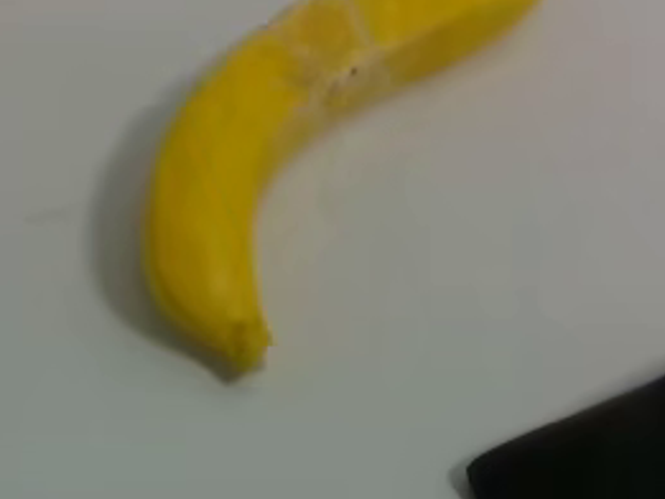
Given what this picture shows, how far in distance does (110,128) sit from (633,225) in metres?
0.16

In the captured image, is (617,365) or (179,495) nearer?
(179,495)

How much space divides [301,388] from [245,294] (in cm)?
3.1

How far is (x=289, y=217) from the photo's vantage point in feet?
1.50

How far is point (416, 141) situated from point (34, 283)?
126 millimetres

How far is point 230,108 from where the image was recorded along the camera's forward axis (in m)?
0.44

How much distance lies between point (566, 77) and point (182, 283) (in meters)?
0.16

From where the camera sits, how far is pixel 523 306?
1.462 ft

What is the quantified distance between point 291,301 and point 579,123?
0.11 metres

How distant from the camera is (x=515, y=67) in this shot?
0.50 m

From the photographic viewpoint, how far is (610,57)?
0.51 meters

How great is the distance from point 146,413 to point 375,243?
88 millimetres

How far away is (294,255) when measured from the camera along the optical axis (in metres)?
0.45

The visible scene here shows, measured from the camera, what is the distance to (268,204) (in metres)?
0.46

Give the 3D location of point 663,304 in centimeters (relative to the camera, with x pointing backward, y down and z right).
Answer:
(-45.2, 1.6, 9.3)

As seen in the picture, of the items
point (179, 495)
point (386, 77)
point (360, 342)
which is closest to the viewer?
point (179, 495)

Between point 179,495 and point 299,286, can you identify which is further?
point 299,286

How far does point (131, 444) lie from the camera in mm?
404

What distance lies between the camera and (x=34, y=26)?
1.617 ft

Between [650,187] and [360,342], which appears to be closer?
[360,342]

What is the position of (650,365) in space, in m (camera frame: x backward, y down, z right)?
(-0.438, 0.032, 0.087)

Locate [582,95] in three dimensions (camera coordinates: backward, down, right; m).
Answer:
(-0.499, -0.047, 0.077)

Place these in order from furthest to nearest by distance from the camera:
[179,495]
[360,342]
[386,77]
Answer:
[386,77], [360,342], [179,495]
